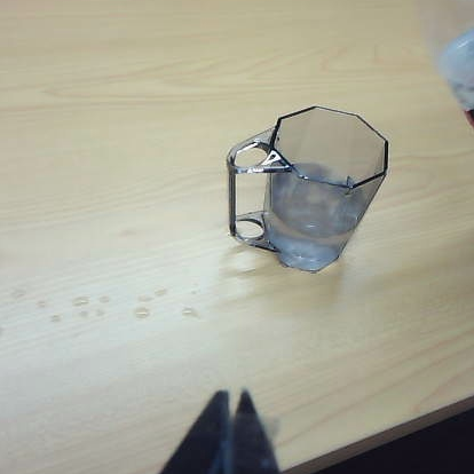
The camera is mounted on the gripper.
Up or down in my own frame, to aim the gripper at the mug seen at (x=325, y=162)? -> down
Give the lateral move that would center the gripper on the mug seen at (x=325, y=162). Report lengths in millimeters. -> 38 right
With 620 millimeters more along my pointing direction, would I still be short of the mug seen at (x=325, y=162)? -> No
